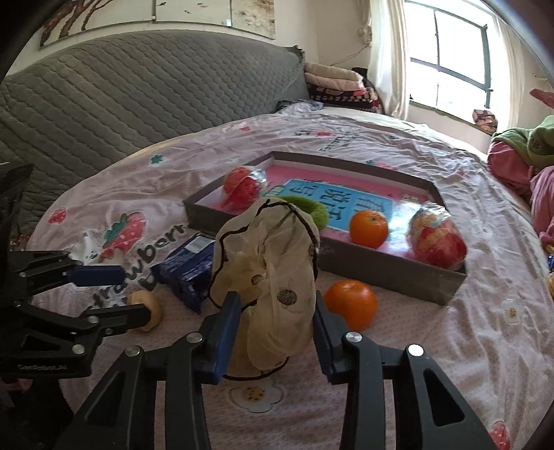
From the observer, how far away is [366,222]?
0.179 metres

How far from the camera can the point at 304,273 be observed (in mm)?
99

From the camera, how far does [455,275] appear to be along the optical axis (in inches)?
4.76

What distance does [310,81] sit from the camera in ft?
4.798

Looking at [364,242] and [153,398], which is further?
[364,242]

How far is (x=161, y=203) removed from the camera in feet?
0.957

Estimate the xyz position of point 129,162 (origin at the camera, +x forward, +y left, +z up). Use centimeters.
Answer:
(45.0, 39.6, 21.9)

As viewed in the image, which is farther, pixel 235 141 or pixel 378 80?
pixel 378 80

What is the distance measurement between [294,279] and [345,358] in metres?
0.044

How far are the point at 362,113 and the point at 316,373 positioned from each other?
1.655 meters

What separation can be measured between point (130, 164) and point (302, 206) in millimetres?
473

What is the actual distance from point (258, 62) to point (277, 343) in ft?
4.701

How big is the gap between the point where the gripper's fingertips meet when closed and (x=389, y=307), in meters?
0.090

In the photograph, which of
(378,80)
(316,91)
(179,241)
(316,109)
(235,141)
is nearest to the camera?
(179,241)

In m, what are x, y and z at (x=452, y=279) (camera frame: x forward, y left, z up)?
(0.124, -0.141, -0.029)

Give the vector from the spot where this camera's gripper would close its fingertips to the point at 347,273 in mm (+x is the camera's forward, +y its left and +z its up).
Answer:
(44, -61, 10)

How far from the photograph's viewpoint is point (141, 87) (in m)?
0.500

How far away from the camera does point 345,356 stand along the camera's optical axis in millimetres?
69

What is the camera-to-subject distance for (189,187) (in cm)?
33.0

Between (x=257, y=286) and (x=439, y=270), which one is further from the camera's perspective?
(x=439, y=270)

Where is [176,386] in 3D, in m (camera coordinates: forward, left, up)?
(0.049, 0.030, -0.044)

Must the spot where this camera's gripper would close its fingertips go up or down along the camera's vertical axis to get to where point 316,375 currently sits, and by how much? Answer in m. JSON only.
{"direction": "down", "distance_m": 0.046}

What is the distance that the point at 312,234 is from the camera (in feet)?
0.341

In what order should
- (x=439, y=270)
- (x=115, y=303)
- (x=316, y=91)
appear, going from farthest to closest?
(x=316, y=91) > (x=115, y=303) > (x=439, y=270)

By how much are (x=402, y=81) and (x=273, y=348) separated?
2.761 metres

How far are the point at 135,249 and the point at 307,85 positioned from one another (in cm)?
196.4

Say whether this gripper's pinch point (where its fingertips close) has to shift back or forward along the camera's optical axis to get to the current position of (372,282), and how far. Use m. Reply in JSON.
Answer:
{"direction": "forward", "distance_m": 0.037}
